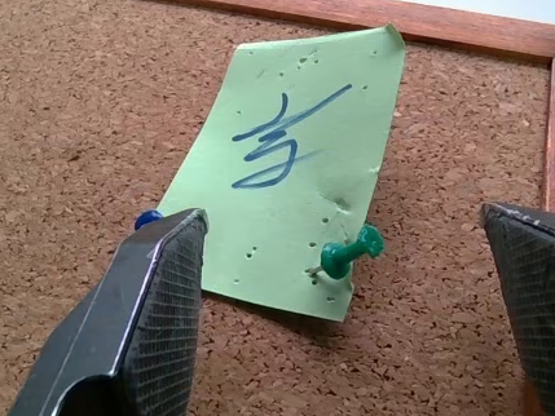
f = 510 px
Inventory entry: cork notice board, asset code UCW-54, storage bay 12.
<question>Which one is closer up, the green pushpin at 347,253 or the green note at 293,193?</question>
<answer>green pushpin</answer>
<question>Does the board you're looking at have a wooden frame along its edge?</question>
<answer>Yes, it does</answer>
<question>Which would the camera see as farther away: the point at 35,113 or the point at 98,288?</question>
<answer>point at 35,113</answer>
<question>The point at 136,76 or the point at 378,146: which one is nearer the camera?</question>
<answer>point at 378,146</answer>
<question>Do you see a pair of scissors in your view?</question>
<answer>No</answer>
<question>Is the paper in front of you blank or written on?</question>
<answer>Written on</answer>
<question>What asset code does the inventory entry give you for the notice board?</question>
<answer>UCW-54</answer>
